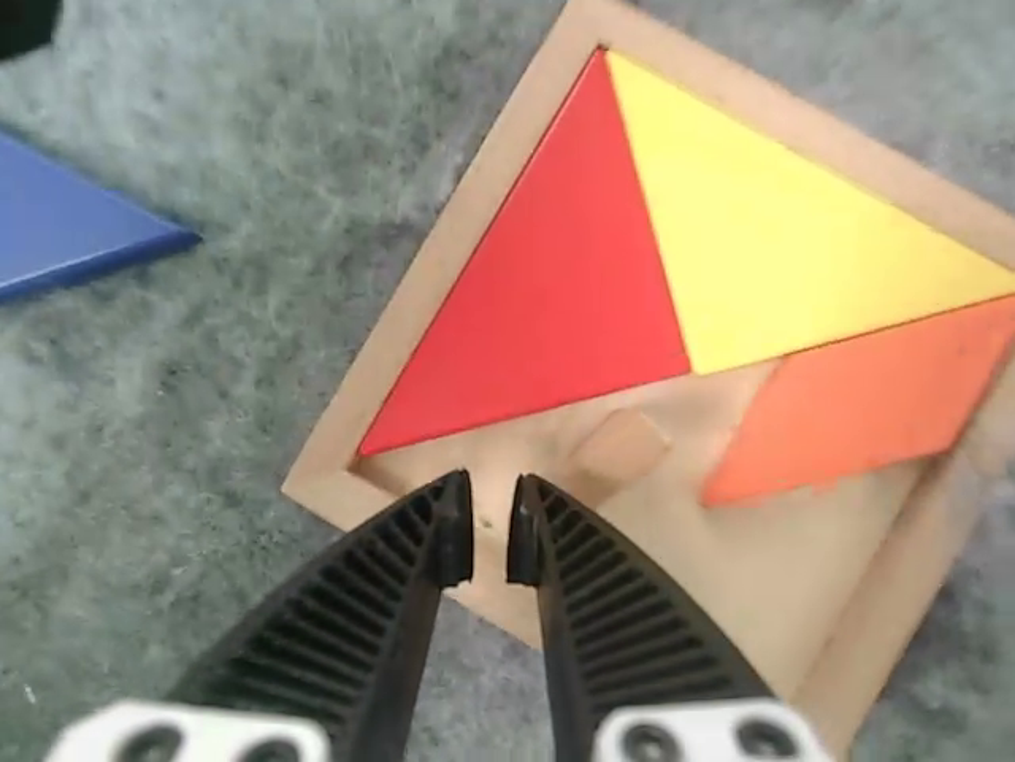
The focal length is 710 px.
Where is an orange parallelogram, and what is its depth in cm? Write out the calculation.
Location: (866, 404)
Edge pixels: (845, 341), (878, 466)
Span in pixels = sqrt((878 - 845)^2 + (466 - 341)^2) = 129 px
True span ≈ 2.5 cm
Depth = focal length * true span / span in pixels = 710 * 2.5 / 129 = 13.8 cm
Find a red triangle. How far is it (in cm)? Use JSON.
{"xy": [541, 316], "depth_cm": 14.5}
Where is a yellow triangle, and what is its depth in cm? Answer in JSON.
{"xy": [779, 240], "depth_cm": 14.5}
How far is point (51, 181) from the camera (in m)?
0.151
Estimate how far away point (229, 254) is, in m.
0.157
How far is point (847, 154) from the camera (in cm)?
14.6
